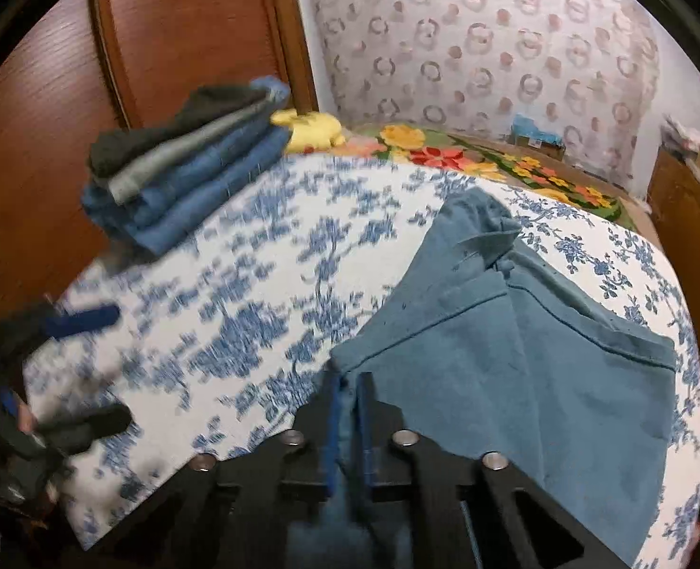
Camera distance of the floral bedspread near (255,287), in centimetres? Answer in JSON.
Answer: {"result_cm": 20.7}
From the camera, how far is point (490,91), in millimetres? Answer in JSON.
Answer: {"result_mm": 1415}
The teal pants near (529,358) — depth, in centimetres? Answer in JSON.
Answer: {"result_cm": 14.8}
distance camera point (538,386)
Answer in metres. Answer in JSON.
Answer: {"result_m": 0.136}
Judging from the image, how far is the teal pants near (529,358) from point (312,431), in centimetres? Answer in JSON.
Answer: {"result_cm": 13.3}
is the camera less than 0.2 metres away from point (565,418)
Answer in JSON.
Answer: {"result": true}
